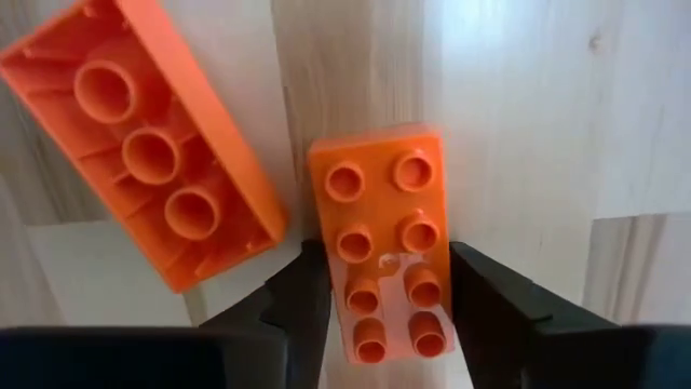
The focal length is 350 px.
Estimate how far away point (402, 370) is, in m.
0.121
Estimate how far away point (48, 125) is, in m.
0.075
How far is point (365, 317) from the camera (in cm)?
9.2
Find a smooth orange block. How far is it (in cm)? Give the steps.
Location: (106, 79)
Endpoints: (89, 181), (216, 96)
Size in the image = √((216 - 89)² + (181 - 96)²) = 153 px
Physical size ≈ 3.5 cm
Depth = focal length · physical size / size in the image = 350 · 3.5 / 153 = 8.0 cm
